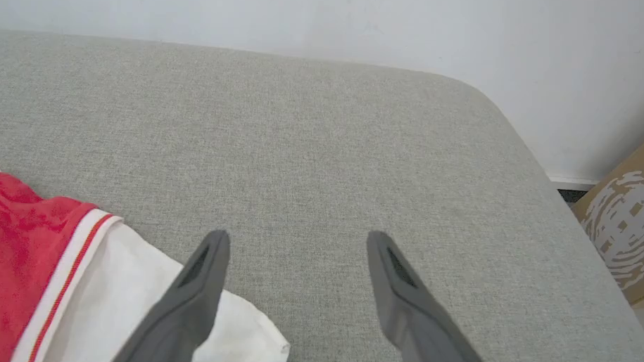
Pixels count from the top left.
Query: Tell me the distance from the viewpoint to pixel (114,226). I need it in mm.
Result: 196 millimeters
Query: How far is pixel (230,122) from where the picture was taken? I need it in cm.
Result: 28.8 centimeters
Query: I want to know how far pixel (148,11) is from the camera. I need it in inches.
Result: 19.3 inches
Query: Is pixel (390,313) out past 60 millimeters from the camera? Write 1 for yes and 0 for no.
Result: 1
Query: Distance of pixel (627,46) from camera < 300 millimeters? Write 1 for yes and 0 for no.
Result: 0
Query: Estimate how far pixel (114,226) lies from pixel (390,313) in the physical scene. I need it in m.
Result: 0.179 meters
